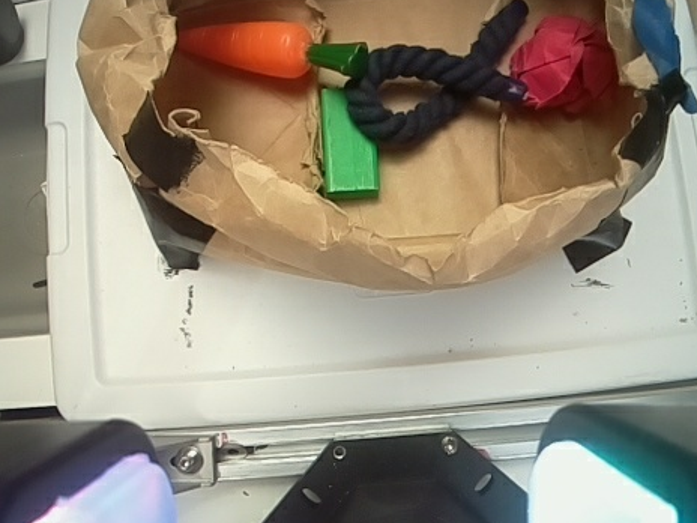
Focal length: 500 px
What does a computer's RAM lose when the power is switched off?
The data stored in it

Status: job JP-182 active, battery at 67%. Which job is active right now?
The active job is JP-182.

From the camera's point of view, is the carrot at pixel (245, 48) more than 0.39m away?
no

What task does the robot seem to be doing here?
It seems to be picking items out of a paper bag or putting them into it.

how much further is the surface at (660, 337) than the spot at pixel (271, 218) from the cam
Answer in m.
0.123

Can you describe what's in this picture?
An open brown paper bag, held with black tape on a white surface, contains an orange toy carrot, a green block, a dark knotted rope and a crumpled pinkish-red ball, with parts of a gripper at the bottom edge.

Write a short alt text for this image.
Wrist camera view of an open brown paper bag holding a few colourful objects on a white surface.

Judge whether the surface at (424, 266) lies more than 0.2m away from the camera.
no

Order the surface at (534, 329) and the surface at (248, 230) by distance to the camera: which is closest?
surface at (248, 230)

